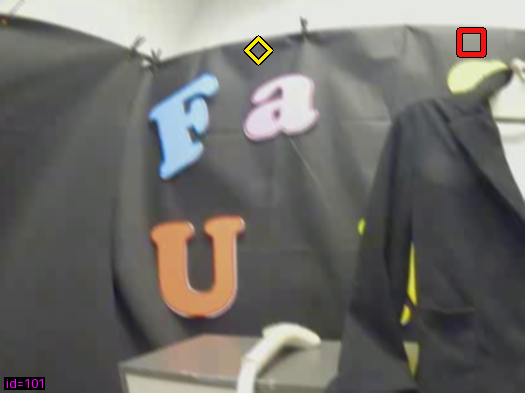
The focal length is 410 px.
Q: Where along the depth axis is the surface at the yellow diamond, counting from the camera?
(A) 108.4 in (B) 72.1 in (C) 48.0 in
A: (C) 48.0 in
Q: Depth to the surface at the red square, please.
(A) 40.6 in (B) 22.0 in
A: (A) 40.6 in
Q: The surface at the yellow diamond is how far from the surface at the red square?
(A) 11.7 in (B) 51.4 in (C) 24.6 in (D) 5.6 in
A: (C) 24.6 in
